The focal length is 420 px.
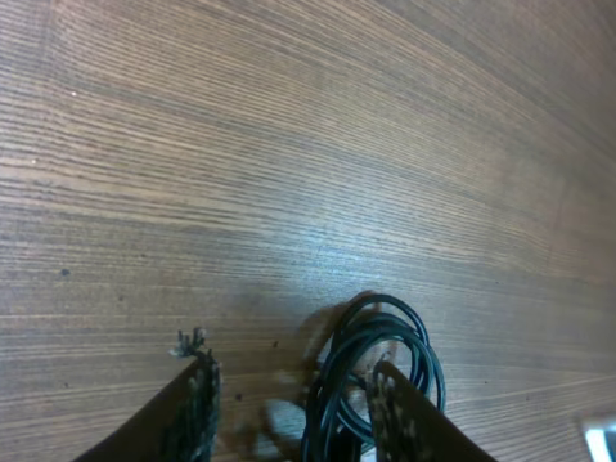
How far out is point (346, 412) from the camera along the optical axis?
0.836 ft

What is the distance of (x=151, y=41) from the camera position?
18.9 cm

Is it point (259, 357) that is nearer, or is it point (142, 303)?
point (142, 303)

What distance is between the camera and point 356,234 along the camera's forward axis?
0.889 ft

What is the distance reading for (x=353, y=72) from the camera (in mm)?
255

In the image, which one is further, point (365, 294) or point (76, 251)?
point (365, 294)

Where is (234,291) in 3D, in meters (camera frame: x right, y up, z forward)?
(-0.040, -0.033, 0.226)

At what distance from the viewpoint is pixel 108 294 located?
19.0 cm

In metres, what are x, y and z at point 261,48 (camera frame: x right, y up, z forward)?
(-0.025, 0.096, 0.219)

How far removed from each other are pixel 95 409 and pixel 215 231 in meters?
0.101

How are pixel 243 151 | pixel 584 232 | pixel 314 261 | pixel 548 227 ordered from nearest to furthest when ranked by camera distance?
1. pixel 243 151
2. pixel 314 261
3. pixel 548 227
4. pixel 584 232

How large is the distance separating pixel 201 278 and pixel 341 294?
0.095 meters

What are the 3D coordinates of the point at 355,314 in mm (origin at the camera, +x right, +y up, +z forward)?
(31, -55, 275)

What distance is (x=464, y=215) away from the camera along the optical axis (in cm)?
33.3

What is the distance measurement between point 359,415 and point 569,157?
328 millimetres

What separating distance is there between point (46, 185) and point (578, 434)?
611mm

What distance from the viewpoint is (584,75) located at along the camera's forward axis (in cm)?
41.6

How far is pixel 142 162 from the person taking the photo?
192 mm

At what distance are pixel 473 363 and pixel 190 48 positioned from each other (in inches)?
12.99

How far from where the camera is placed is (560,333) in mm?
449

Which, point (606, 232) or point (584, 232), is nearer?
point (584, 232)

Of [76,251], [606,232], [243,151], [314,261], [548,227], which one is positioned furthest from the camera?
[606,232]

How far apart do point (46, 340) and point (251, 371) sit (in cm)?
10.6
